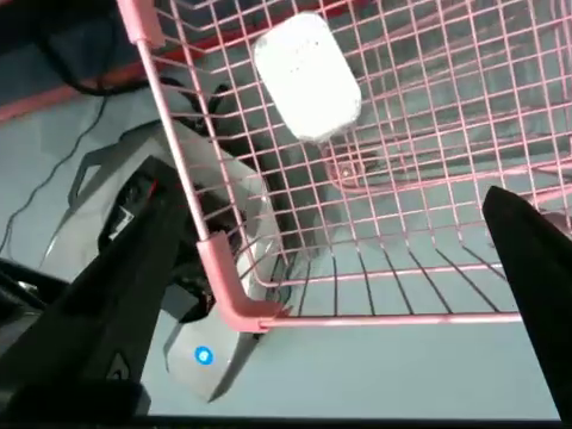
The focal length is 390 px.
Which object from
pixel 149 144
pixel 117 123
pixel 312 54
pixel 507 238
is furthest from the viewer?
pixel 117 123

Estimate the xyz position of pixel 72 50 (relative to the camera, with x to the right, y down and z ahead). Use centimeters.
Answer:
(-53.6, -41.2, 100.1)

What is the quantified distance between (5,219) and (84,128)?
48.6 centimetres

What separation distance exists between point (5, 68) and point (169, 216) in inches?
49.64

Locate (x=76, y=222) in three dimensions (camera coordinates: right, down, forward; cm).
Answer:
(-50.8, 1.9, 97.4)

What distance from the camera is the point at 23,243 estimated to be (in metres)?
1.378

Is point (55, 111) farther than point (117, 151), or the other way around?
point (55, 111)

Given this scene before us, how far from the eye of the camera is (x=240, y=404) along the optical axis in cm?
113.0

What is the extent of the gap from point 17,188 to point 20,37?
1.687 ft

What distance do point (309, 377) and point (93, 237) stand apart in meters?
0.657

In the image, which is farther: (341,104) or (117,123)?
(117,123)

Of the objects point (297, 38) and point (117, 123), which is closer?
point (297, 38)

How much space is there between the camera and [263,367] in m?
1.069

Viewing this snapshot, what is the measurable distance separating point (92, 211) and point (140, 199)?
12.2cm

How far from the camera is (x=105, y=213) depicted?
38.30 inches

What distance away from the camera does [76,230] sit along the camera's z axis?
97.9 centimetres

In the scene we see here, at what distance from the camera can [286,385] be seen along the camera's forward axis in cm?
106.5

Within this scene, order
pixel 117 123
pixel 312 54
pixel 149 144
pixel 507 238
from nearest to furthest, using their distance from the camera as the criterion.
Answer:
1. pixel 507 238
2. pixel 312 54
3. pixel 149 144
4. pixel 117 123

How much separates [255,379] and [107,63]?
36.08 inches

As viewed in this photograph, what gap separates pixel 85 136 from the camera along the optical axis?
1.192 metres

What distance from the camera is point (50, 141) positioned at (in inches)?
48.54

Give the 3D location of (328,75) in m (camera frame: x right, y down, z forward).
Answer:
(0.034, -0.111, 0.311)

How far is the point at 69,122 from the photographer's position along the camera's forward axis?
1196 mm
